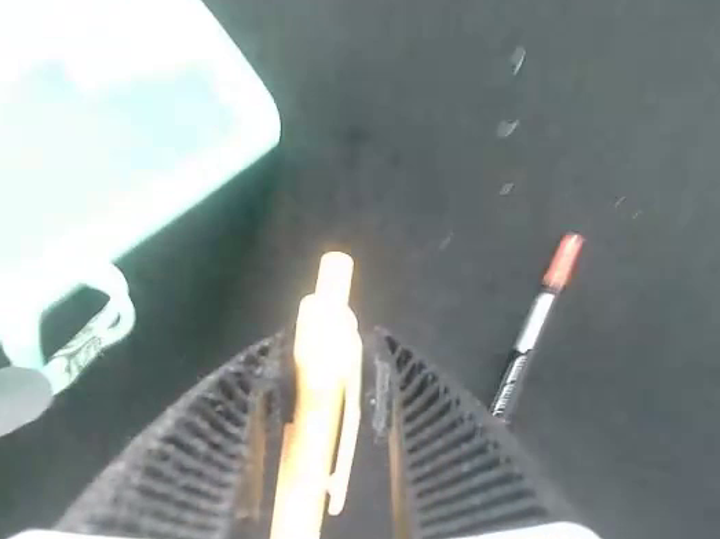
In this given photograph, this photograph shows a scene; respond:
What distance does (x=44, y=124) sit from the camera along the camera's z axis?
271 mm

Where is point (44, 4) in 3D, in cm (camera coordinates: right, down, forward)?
(-13.6, -11.4, 27.2)

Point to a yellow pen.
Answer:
(317,404)

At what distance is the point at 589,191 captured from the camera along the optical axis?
12.59 inches

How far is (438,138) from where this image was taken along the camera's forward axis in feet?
1.008

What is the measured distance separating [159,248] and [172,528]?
8.45 inches

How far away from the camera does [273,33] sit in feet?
0.966

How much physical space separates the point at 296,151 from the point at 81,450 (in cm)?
16.4

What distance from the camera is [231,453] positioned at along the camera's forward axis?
9.7 centimetres

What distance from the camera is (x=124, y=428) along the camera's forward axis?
0.277 meters

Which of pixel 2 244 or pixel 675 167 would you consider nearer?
pixel 2 244

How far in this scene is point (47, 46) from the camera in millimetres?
272

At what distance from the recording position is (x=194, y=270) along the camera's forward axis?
28.5 cm

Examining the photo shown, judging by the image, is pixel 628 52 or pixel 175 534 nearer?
pixel 175 534

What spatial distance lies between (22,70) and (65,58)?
1.8 cm

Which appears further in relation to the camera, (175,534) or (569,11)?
(569,11)

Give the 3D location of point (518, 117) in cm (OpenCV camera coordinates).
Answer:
(8.0, -7.7, 31.5)

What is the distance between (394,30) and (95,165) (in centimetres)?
15.3

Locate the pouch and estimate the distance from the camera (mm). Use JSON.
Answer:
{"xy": [70, 127], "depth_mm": 272}
